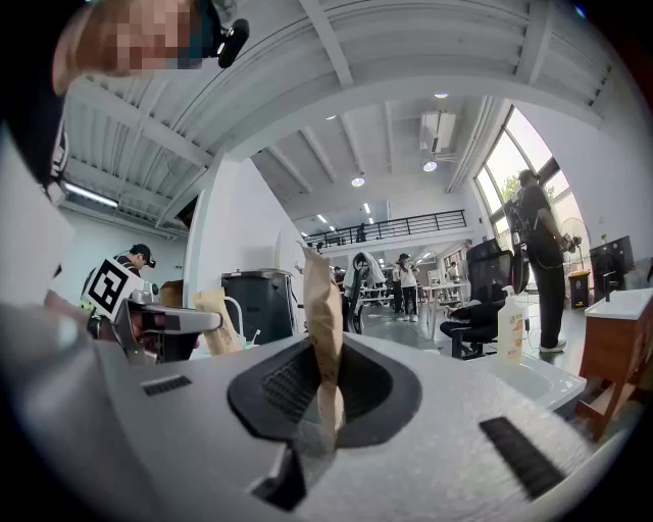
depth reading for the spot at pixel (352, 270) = 1.27 m
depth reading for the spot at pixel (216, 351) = 0.17 m
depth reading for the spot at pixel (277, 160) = 5.17 m
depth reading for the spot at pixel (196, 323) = 0.15 m
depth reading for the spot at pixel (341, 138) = 4.75 m
